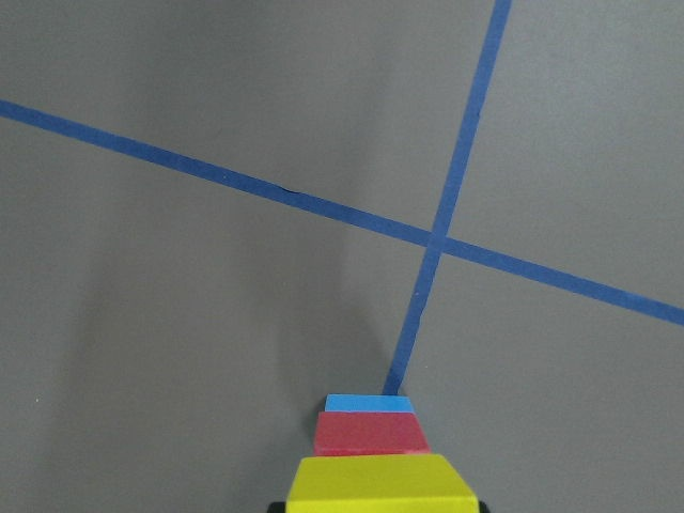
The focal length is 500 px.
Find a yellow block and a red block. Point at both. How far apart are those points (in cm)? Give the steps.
Yellow block: at (392, 483), depth ≈ 16.6 cm
Red block: at (357, 433), depth ≈ 22.1 cm
Offset in the image plane ≈ 1.0 cm
Depth offset = 22.1 − 16.6 = 5.5 cm
Total distance = √(offset in the image plane² + depth offset²) = √(1.0² + 5.5²) = 5.6 cm
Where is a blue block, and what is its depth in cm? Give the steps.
Position in the image: (378, 401)
Opposite edges: (326, 403), (410, 403)
Size in pixels = 410 − 326 = 84 px
Actual size ≈ 4.9 cm
Distance = focal length × actual size ÷ size in pixels = 500 × 4.9 ÷ 84 = 29.2 cm
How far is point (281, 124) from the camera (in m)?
0.30
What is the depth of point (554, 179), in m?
0.30
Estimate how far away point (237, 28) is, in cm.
30.3
